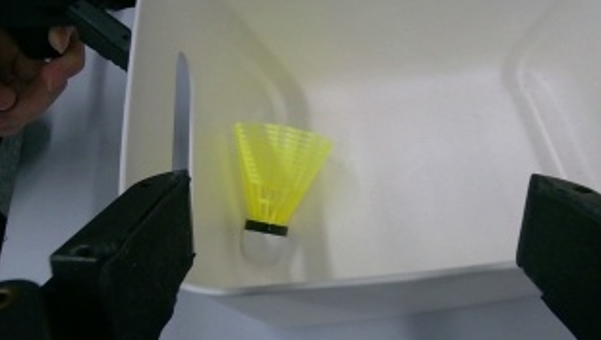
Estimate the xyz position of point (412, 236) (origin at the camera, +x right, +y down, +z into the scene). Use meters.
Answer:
(0.071, 0.042, 0.262)

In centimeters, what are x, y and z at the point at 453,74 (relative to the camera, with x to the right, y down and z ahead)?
(11.4, -7.1, 30.8)

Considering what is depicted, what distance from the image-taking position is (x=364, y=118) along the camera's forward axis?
0.994 ft

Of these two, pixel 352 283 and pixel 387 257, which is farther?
pixel 387 257

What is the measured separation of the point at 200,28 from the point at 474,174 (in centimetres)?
19.4

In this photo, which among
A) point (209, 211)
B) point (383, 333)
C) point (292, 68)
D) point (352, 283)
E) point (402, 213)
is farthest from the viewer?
point (292, 68)

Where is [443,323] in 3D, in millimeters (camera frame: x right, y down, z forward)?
(83, 89, 242)

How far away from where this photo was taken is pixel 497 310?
0.242m

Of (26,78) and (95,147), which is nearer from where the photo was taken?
(26,78)

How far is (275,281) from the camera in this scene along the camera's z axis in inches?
10.02

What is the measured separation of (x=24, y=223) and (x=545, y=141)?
1.185ft

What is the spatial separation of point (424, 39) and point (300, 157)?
0.409ft

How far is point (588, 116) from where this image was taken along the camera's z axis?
0.875 feet

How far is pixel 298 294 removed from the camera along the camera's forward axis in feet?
0.411

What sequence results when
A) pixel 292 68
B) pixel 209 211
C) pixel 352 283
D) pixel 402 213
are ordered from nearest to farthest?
pixel 352 283 → pixel 209 211 → pixel 402 213 → pixel 292 68

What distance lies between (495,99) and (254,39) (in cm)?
17.8

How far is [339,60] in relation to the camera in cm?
29.5

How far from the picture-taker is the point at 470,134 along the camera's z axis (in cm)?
28.9

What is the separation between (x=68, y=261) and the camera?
2.48 inches

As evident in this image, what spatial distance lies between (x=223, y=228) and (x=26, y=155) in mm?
197

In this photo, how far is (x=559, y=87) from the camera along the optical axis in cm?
28.6

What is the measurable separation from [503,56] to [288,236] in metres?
0.204

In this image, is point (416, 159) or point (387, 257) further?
point (416, 159)
